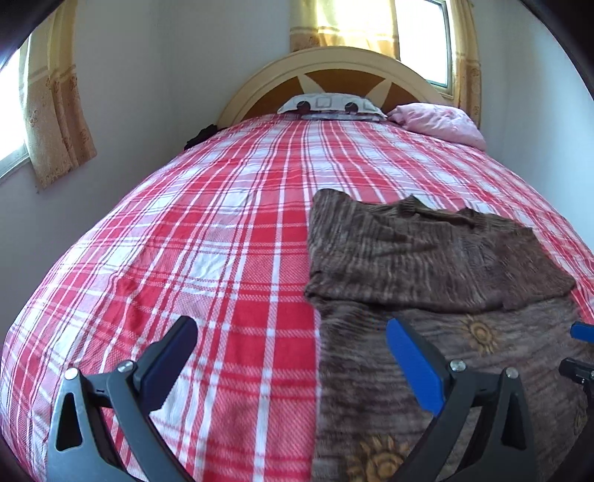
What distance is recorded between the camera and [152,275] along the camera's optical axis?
0.250 metres

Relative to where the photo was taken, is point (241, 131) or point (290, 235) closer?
point (290, 235)

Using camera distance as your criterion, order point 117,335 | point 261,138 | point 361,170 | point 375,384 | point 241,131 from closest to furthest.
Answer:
1. point 375,384
2. point 117,335
3. point 361,170
4. point 261,138
5. point 241,131

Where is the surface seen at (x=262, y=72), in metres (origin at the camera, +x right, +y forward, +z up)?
(-0.201, 1.253, 1.305)

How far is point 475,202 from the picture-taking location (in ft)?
1.170

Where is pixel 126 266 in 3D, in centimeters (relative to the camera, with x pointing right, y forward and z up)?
(-23.0, 25.9, -1.9)

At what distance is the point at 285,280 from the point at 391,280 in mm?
109

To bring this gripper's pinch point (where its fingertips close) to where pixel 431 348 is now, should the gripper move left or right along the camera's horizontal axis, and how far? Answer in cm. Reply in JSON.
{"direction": "right", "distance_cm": 5.7}

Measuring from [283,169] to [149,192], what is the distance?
1.096ft

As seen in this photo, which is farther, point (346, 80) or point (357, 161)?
point (346, 80)

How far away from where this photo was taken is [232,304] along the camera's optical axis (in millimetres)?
217

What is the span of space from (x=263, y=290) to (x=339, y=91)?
1627mm

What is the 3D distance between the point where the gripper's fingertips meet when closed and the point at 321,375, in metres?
0.065

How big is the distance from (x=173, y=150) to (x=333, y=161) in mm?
1753

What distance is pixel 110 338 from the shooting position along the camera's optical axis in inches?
6.73

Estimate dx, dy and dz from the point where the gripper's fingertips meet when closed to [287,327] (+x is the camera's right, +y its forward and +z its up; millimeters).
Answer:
(-2, 63, -31)

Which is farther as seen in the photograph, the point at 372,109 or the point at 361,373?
the point at 372,109

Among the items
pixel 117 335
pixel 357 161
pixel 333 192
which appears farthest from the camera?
pixel 357 161

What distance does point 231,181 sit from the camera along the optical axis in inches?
17.93

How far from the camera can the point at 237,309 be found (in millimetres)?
212

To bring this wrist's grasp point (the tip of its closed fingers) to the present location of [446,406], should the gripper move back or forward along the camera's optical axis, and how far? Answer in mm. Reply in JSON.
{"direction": "back", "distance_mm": 88}

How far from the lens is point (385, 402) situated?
12.8 centimetres

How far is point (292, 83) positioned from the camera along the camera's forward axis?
50.85 inches

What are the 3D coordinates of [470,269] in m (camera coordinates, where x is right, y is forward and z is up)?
(0.222, 0.215, -0.021)

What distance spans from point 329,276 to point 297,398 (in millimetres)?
116

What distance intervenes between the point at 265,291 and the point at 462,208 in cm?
39.2

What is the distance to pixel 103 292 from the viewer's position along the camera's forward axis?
220mm
